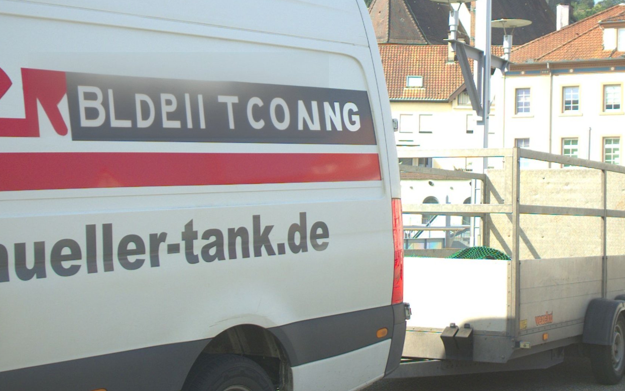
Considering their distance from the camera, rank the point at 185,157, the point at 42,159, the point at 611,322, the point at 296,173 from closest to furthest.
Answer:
the point at 42,159 → the point at 185,157 → the point at 296,173 → the point at 611,322

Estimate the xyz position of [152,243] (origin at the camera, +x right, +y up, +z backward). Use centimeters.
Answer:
(-67, -20, -531)

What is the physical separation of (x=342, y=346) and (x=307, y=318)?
34cm

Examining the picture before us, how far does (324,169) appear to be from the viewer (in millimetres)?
6322

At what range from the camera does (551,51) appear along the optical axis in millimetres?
74326

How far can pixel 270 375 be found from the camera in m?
5.98

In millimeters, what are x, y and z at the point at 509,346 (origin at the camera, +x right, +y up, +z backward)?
(1323, -1005, -8561)

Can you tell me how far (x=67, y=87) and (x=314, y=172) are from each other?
1625mm

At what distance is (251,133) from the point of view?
19.4 ft

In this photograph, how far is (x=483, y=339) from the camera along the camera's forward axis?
861 cm

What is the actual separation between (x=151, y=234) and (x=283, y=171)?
963 mm

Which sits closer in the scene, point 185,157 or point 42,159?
point 42,159

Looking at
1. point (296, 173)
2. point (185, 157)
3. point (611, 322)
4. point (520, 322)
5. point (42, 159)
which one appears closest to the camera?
point (42, 159)

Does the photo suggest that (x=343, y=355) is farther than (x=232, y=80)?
Yes

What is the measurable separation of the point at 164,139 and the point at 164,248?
465mm

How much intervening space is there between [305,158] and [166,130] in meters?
1.01

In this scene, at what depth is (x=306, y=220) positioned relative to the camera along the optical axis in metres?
6.19

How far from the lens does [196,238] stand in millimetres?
5525

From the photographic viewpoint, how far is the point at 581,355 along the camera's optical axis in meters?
9.94

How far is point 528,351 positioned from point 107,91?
428cm

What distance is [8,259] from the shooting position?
4719 mm

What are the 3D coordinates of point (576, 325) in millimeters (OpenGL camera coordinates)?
(1938, -950, -9389)

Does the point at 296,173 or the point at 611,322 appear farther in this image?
the point at 611,322
